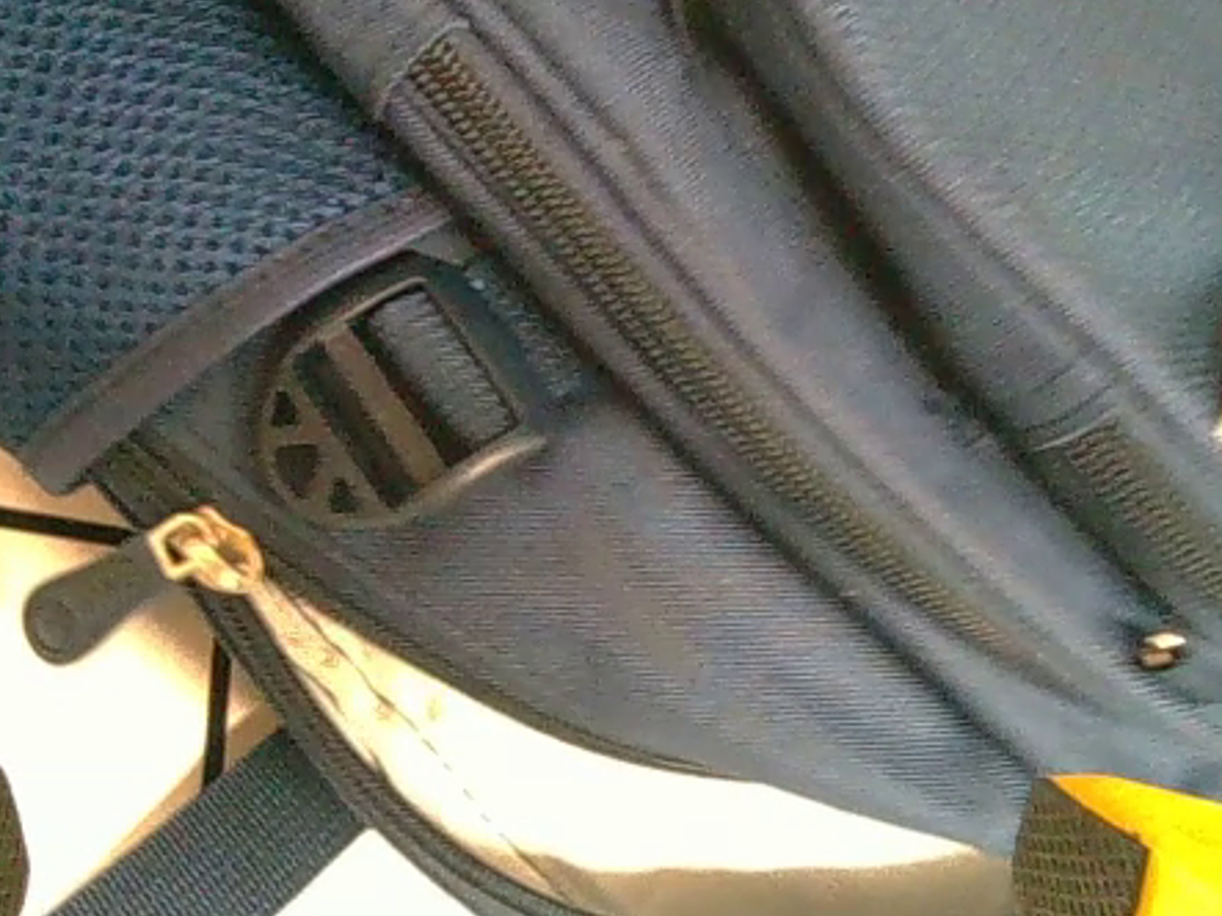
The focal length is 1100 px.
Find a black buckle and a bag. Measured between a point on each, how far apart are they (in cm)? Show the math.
Black buckle: pixel (362, 451), depth: about 13.6 cm
Bag: pixel (652, 257), depth: about 12.8 cm
Difference in the image plane: about 4.2 cm
Depth difference = 13.6 - 12.8 = 0.8 cm
Total distance = sqrt(difference in the image plane^2 + depth difference^2) = sqrt(4.2^2 + 0.8^2) = 4.3 cm
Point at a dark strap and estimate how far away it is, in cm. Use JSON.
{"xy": [172, 909], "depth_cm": 18.0}
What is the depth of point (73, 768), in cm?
18.1
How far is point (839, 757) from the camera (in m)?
0.149
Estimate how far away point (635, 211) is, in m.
0.128
